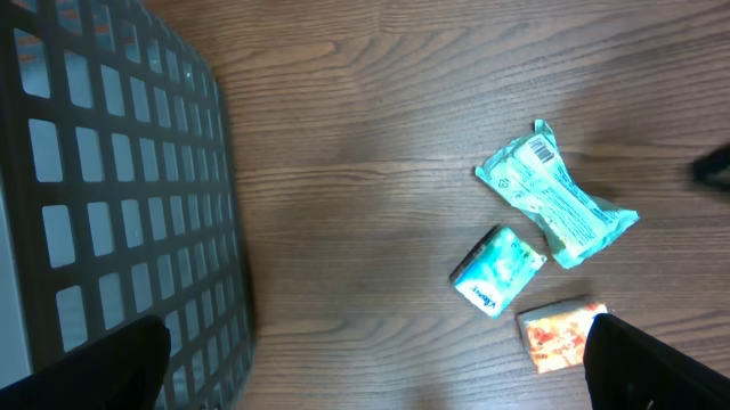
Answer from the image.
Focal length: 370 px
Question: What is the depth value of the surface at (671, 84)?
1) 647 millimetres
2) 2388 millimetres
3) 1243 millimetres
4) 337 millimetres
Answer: 4

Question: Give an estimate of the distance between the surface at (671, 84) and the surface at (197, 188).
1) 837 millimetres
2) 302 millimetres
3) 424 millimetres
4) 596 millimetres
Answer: 3

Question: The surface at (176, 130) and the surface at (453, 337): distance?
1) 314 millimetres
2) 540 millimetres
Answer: 1

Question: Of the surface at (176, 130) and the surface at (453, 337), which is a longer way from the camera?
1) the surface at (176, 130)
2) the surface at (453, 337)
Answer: 2

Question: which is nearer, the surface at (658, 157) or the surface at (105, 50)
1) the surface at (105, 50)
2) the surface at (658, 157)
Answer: 1

